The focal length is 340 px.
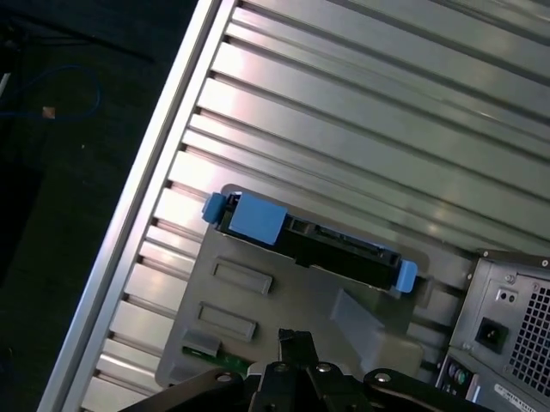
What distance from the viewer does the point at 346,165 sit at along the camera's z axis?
1.120ft

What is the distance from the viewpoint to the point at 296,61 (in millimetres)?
343

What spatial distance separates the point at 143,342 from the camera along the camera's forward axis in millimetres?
331

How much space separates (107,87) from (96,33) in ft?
0.634

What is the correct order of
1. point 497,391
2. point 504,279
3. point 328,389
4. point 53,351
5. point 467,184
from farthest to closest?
1. point 53,351
2. point 467,184
3. point 504,279
4. point 497,391
5. point 328,389

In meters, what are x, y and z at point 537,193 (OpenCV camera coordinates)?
(0.269, -0.017, 0.345)

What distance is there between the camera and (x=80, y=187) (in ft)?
3.749

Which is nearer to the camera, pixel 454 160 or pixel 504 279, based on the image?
pixel 504 279

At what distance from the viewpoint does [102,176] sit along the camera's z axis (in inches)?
45.10

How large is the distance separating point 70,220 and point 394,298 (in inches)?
45.07

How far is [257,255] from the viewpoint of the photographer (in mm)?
326

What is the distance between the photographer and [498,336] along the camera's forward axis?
0.292 metres

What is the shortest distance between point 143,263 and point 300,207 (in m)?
0.165

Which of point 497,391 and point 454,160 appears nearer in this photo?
point 497,391

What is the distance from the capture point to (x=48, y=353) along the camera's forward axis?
113.1 cm

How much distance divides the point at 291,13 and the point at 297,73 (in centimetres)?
6.3

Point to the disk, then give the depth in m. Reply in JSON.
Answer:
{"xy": [301, 239], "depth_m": 0.184}

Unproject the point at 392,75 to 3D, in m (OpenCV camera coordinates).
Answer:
(0.119, -0.138, 0.345)
